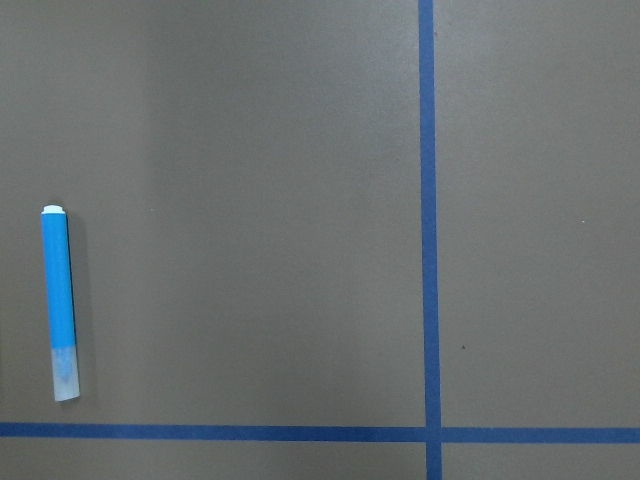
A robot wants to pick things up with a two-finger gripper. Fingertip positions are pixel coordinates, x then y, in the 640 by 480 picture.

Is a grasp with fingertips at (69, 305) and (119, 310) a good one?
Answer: No

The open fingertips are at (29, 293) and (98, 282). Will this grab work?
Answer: Yes

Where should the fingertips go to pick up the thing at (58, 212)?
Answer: [[39, 303], [89, 298]]

